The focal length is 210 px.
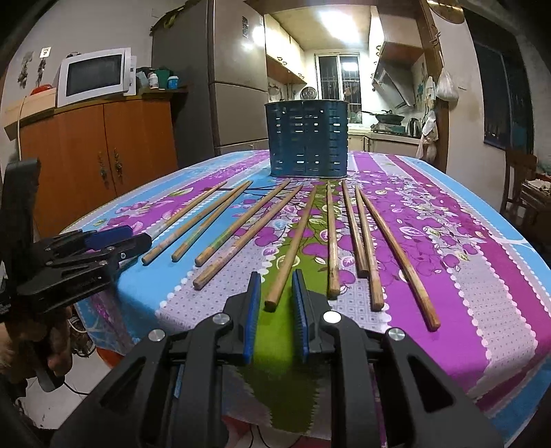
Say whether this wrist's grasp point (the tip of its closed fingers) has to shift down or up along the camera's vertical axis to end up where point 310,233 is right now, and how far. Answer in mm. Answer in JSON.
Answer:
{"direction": "up", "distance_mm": 32}

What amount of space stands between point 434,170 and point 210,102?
3.283 ft

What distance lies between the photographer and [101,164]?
61.9 centimetres

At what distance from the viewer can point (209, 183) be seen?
0.385 metres

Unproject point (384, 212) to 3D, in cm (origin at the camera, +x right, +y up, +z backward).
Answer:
(12.4, 1.8, -22.1)

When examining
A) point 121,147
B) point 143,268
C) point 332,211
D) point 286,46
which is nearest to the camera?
point 143,268

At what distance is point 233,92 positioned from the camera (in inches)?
38.00

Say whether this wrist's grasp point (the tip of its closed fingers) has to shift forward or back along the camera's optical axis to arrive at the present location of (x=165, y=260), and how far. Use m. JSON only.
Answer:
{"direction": "forward", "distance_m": 0.034}

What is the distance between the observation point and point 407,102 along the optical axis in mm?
1627

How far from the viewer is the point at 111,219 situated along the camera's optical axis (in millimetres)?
272

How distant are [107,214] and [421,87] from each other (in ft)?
7.788

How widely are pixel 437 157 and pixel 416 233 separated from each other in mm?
1521

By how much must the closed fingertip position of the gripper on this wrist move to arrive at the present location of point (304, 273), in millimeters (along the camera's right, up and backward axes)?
(18, 6, -12)

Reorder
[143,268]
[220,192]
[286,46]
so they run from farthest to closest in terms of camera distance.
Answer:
[286,46], [220,192], [143,268]

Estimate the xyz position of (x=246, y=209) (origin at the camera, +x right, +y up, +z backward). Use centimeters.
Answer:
(-3.6, 2.2, -25.2)

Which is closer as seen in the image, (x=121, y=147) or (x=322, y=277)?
(x=322, y=277)

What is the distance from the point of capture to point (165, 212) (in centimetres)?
26.7

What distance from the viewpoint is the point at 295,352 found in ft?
0.286

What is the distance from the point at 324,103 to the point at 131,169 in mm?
885

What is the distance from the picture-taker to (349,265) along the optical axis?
0.144 m

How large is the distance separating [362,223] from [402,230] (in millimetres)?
43

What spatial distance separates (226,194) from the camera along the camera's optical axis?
0.302 m

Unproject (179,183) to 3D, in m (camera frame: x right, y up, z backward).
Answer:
(-0.213, 0.098, -0.425)

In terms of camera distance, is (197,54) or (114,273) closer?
(114,273)

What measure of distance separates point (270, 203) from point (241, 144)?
992mm

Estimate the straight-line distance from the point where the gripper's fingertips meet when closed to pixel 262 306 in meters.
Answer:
0.018

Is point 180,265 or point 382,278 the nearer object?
point 382,278
